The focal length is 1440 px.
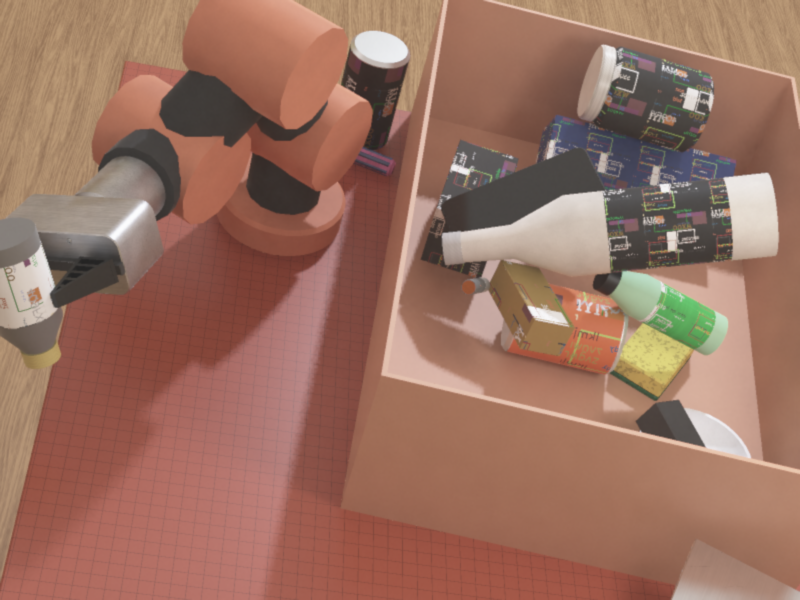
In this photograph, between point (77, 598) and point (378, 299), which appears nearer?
point (77, 598)

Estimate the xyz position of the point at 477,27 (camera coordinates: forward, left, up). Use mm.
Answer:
(1594, -86, 302)

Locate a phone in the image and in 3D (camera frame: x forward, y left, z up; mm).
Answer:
[522, 192], at (1422, -121, 106)

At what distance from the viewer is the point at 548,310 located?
4.241 feet

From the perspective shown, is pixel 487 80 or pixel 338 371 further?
pixel 487 80

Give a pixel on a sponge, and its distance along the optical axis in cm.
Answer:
(651, 361), 141.9 cm

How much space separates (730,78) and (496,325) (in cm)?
41.4

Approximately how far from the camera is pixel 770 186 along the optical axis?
128.5 centimetres

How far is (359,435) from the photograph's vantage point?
121.6 centimetres

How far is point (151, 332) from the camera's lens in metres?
1.341

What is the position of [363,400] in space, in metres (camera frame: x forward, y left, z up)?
(1.277, 0.032, -0.089)

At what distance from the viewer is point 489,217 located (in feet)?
4.647

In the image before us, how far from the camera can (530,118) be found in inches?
65.60

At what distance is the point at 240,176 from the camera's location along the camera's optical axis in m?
1.367

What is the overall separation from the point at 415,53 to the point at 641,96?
1.645 meters

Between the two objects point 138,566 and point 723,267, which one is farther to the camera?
point 723,267

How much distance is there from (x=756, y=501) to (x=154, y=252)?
1.767 feet

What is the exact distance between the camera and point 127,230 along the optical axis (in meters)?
1.166

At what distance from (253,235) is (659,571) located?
51.3cm
